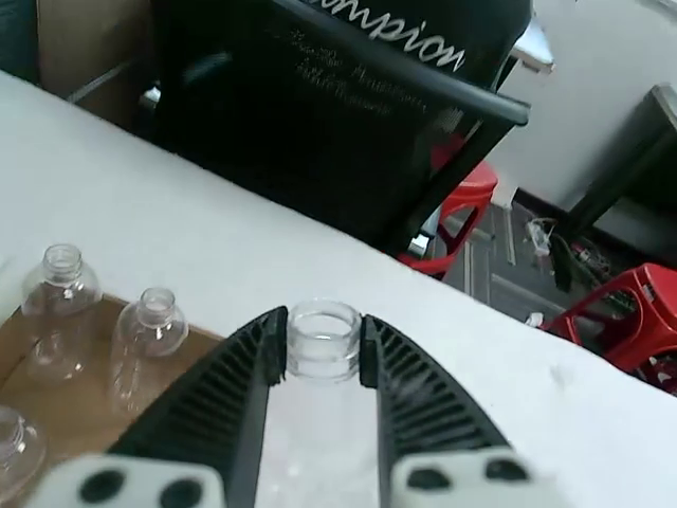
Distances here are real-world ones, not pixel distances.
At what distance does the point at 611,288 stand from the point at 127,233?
1.46 meters

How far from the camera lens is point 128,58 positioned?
142.2 cm

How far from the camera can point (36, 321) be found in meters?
0.27

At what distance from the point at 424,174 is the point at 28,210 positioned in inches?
18.07

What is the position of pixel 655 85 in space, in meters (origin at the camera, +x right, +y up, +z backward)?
(1.166, 0.645, -1.819)

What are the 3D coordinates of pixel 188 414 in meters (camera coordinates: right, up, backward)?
(-0.030, -0.030, -0.090)

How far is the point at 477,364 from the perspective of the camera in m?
0.48

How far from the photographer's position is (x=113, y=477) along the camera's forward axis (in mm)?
72

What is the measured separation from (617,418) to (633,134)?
1818 mm

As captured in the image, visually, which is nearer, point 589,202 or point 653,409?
point 653,409

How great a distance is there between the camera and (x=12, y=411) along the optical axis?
0.30 meters

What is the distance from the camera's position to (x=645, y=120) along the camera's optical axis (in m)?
1.91

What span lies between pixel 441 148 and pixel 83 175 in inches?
16.16

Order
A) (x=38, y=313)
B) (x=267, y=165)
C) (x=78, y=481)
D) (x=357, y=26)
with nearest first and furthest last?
(x=78, y=481), (x=38, y=313), (x=357, y=26), (x=267, y=165)

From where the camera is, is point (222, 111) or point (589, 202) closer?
point (222, 111)

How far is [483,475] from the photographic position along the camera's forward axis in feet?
0.24

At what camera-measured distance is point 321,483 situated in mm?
344

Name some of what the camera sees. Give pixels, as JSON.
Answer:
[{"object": "bottle", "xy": [323, 319]}]
